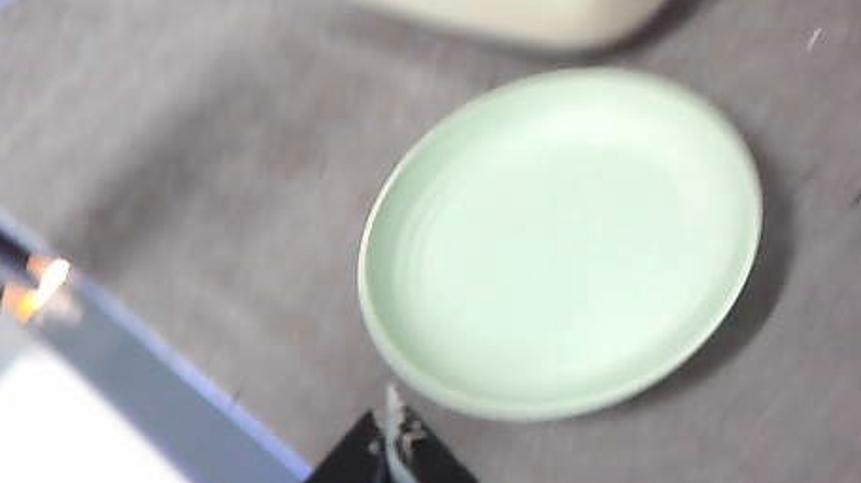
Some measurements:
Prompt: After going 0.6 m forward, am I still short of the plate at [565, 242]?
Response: Nope.

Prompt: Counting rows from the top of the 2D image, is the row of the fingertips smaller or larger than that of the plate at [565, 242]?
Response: Larger.

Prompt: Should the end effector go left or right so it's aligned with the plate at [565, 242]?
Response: Right.

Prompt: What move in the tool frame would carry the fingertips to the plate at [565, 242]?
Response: Right 0.090 m, down 0.072 m, forward 0.293 m.

